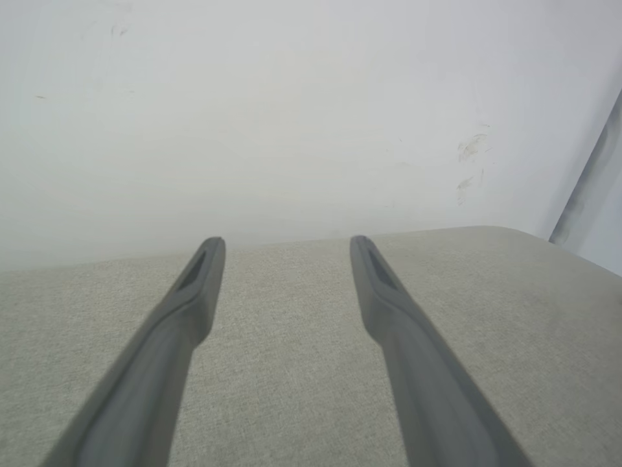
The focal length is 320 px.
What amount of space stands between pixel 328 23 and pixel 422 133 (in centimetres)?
29.9

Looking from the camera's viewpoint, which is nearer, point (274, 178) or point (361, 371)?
point (361, 371)

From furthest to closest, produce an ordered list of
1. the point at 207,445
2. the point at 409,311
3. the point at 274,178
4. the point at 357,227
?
the point at 357,227 → the point at 274,178 → the point at 207,445 → the point at 409,311

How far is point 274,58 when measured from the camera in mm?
496

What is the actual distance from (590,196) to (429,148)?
62.3 cm

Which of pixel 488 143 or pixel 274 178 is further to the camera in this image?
pixel 488 143

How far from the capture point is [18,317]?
25.9 centimetres

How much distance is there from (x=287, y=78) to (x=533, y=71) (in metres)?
0.593

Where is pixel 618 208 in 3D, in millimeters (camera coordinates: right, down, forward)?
(870, -70, 890)

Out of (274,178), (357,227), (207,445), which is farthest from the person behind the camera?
(357,227)

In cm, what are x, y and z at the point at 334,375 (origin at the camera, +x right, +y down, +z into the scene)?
(1.8, 10.8, 24.7)

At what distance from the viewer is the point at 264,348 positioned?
0.261 metres

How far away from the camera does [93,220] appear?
1.643ft

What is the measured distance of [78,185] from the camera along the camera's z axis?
18.49 inches

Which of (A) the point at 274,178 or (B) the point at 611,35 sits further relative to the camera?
(B) the point at 611,35

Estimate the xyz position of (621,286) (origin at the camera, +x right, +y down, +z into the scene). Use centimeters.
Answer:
(44.8, 7.7, 45.7)

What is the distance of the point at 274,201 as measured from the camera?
0.613 meters

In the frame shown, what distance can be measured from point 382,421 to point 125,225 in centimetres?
49.4

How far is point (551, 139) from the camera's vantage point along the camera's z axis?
84.6cm

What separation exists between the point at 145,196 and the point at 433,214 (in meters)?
0.645

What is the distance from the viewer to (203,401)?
214 mm

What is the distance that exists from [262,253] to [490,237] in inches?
15.58

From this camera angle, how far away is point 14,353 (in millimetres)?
225
